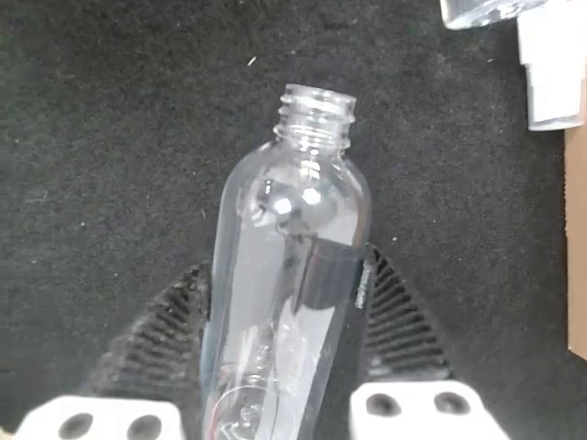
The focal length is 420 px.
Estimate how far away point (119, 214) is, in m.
0.14
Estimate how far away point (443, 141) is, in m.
0.15
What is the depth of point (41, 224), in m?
0.14
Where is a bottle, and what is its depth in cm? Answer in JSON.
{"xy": [294, 222], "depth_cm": 13.2}
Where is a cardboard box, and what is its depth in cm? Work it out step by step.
Pixel: (575, 137)
Edge pixels: (575, 128), (575, 353)
Apparent size = 353 - 128 = 225 px
Actual size ≈ 8.8 cm
Depth = focal length × actual size / apparent size = 420 × 8.8 / 225 = 16.4 cm
